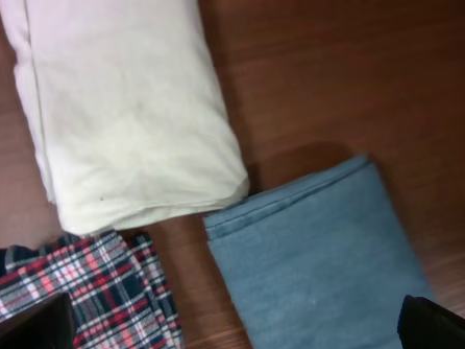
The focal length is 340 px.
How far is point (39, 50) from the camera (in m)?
0.30
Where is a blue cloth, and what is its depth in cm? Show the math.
Pixel: (318, 264)
Edge pixels: (244, 322), (411, 250)
Apparent span = sqrt((411 - 244)^2 + (322 - 250)^2) = 182 px
Actual span: about 16.9 cm
Depth = focal length * actual span / apparent span = 340 * 16.9 / 182 = 31.6 cm
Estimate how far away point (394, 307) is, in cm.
30.5
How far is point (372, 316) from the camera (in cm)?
30.2
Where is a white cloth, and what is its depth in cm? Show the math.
Pixel: (138, 156)
Edge pixels: (29, 126), (215, 75)
Apparent span = sqrt((215 - 29)^2 + (126 - 75)^2) = 193 px
Actual span: about 17.6 cm
Depth = focal length * actual span / apparent span = 340 * 17.6 / 193 = 31.0 cm
